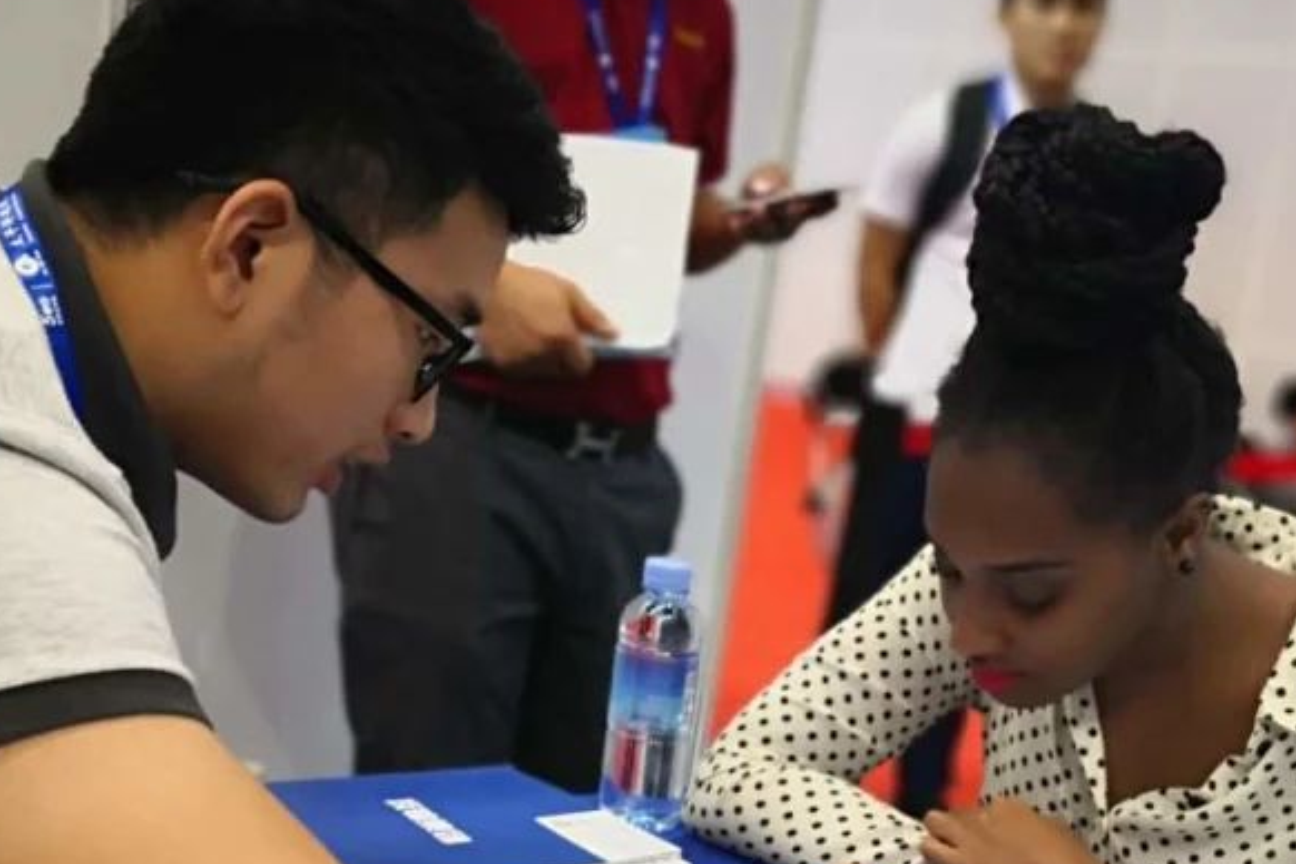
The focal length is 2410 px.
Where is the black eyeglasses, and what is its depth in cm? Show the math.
Pixel: (377, 272)
Edge pixels: (179, 174), (464, 359)
Span in pixels = √((464 − 179)² + (359 − 174)²) = 340 px
True span ≈ 16.0 cm
Depth = focal length × true span ÷ span in pixels = 2410 × 16.0 ÷ 340 = 113.4 cm
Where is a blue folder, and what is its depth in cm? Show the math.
Pixel: (477, 836)
Edge pixels: (270, 787), (684, 862)
Span in pixels = √((684 − 270)² + (862 − 787)²) = 421 px
True span ≈ 25.0 cm
Depth = focal length × true span ÷ span in pixels = 2410 × 25.0 ÷ 421 = 143.1 cm
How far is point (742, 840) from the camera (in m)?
1.495
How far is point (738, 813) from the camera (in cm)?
149.7
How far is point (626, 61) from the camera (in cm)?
213.8
